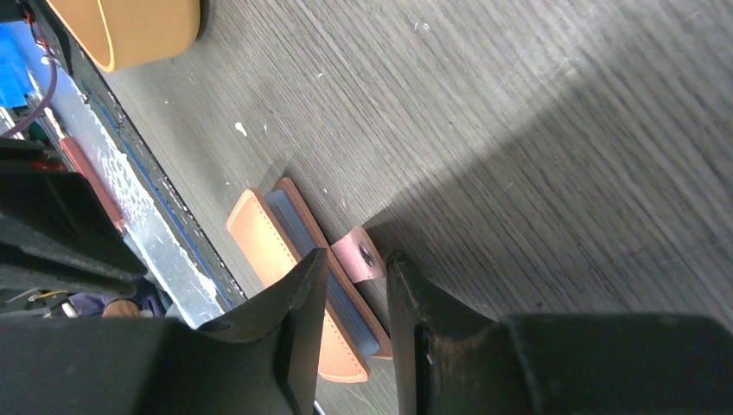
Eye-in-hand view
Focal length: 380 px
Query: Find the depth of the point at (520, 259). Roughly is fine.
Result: approx. 107 mm
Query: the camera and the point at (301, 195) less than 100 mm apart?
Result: no
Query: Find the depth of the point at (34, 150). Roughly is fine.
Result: approx. 218 mm
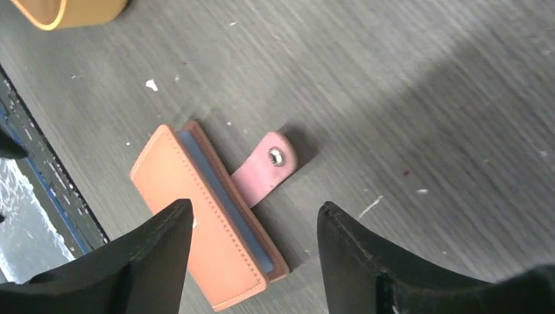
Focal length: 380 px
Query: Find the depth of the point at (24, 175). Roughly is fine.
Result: approx. 450 mm
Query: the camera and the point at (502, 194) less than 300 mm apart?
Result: yes
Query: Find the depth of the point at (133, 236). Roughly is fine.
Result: approx. 102 mm
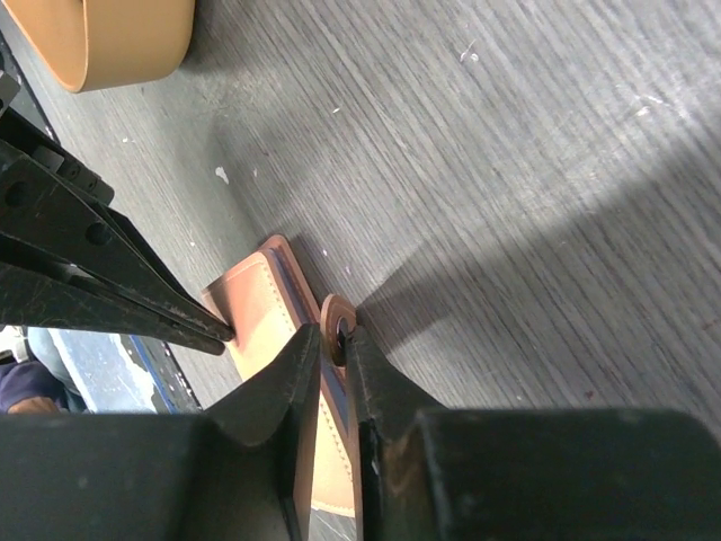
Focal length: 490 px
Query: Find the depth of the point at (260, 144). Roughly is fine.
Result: approx. 182 mm
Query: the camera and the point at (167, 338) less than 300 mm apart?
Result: yes
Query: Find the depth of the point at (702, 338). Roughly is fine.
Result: approx. 98 mm
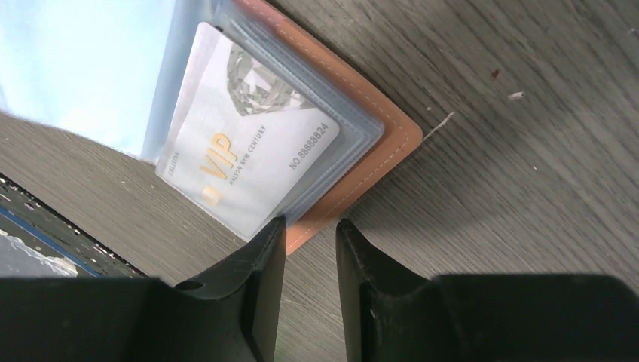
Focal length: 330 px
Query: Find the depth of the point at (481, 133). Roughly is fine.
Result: approx. 103 mm
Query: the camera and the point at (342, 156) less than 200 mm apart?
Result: yes
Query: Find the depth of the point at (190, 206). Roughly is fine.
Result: approx. 188 mm
